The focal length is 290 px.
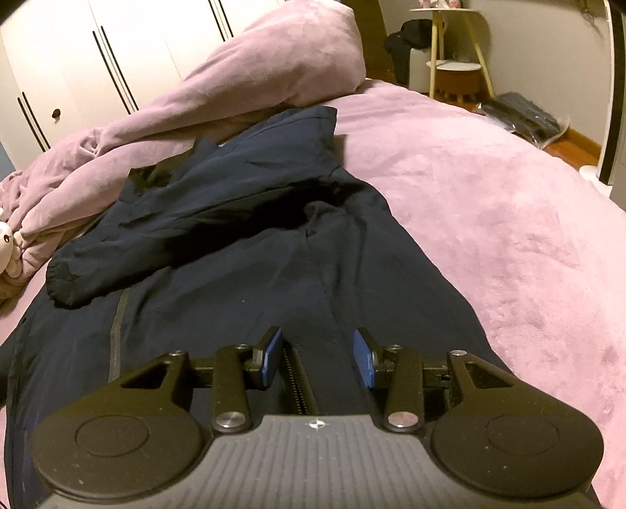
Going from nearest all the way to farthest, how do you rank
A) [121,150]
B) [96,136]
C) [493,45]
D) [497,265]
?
[497,265]
[121,150]
[96,136]
[493,45]

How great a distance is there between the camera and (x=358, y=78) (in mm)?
517

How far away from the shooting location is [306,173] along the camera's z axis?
0.249 m

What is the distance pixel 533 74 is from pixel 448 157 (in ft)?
5.577

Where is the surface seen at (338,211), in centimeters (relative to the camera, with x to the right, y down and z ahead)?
(1.7, -4.5, 23.6)

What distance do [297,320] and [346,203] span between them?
109 mm

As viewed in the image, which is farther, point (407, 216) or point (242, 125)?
point (242, 125)

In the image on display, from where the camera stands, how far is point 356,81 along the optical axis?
0.516 m

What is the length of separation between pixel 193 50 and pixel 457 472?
2207mm

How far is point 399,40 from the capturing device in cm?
163.7

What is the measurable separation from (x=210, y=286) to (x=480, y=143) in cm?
34.1

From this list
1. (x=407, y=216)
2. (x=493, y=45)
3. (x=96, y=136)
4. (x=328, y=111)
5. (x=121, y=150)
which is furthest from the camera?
(x=493, y=45)

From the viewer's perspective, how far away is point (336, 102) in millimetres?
506

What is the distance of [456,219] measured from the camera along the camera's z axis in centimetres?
22.3

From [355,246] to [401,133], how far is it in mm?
241

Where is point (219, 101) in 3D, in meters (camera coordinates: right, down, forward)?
(-0.191, -0.321, 0.483)

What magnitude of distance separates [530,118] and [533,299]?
64.39 inches

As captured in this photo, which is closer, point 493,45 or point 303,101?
point 303,101

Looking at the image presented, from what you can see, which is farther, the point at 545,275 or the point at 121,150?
the point at 121,150

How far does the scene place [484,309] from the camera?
0.529 feet

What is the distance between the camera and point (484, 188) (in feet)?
0.787

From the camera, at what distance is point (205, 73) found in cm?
46.8

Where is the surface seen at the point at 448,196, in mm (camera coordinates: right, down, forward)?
(122, -64, 246)
